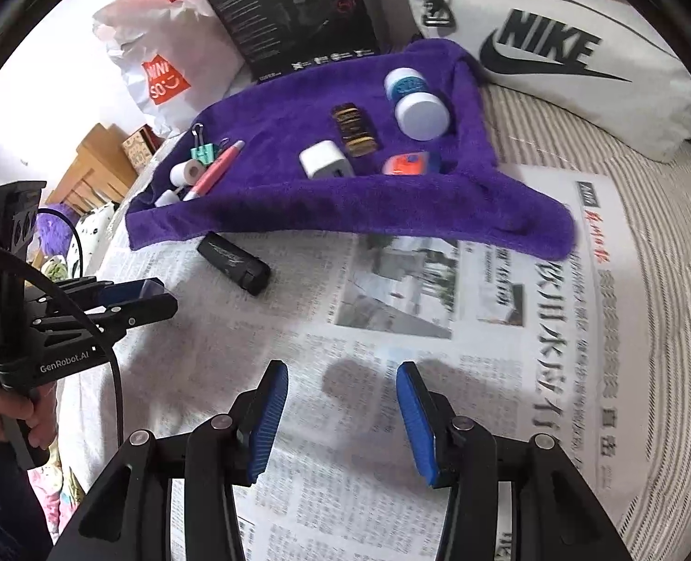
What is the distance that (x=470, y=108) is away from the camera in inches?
5.91

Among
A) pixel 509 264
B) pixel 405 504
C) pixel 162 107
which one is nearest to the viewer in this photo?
pixel 405 504

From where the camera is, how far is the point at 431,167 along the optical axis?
0.483ft

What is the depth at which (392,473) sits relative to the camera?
10.0cm

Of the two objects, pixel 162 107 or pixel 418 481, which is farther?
pixel 162 107

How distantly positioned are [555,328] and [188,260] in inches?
10.34

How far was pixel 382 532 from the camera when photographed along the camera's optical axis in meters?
0.088

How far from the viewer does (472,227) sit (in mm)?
136

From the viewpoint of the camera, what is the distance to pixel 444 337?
12.7 centimetres

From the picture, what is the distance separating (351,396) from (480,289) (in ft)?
0.270

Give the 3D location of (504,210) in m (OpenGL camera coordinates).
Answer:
(0.076, 0.034, -0.118)

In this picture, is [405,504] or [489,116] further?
[489,116]

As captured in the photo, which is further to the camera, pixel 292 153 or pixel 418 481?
pixel 292 153

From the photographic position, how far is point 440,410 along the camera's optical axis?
0.269 ft

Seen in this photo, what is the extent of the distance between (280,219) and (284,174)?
0.060 metres

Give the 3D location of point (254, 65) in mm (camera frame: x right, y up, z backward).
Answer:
(-143, 346, -343)

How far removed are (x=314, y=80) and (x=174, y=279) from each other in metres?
0.255

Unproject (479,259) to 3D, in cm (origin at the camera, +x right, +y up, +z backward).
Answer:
(7.1, 1.2, -13.9)

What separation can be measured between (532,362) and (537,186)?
0.110 meters

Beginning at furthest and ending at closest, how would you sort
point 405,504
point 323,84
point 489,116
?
point 323,84
point 489,116
point 405,504

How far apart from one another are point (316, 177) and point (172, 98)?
1.234 ft

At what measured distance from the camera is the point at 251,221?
0.626 feet

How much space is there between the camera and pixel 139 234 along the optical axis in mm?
249
